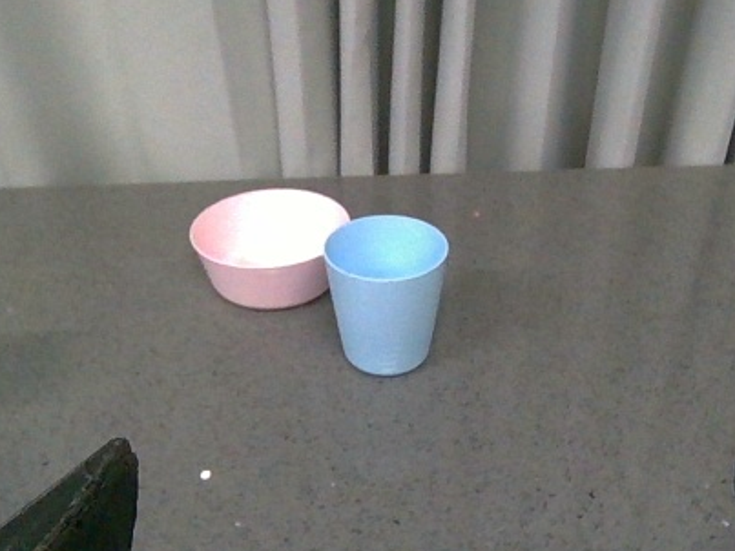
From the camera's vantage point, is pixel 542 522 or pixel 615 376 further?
pixel 615 376

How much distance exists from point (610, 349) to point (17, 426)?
0.380 meters

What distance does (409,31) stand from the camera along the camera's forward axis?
640 mm

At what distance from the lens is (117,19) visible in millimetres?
646

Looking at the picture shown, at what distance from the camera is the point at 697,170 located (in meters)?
0.726

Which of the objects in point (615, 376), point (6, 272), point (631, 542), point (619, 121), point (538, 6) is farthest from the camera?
point (619, 121)

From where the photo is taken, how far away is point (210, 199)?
0.687 m

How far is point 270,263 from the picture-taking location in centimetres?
58.9

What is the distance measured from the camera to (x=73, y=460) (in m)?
0.411

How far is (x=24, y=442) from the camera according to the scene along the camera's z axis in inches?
16.67

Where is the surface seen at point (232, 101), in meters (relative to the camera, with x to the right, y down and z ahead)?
(-0.126, -0.163, 0.686)

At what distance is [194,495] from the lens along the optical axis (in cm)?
38.6

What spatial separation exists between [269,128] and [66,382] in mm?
333

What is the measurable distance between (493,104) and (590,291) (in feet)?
0.796

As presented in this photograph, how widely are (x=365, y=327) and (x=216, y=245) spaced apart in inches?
6.98

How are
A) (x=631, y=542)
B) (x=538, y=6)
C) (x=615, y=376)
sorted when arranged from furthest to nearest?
(x=538, y=6), (x=615, y=376), (x=631, y=542)

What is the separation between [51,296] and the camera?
555 mm

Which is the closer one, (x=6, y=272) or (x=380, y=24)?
(x=6, y=272)

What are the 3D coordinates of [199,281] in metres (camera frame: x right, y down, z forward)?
(-0.130, 0.005, 0.567)

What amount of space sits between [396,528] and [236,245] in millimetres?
293

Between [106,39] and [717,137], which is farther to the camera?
[717,137]

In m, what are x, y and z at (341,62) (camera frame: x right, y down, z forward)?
(-0.023, -0.192, 0.663)

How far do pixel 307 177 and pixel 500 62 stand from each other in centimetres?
21.5
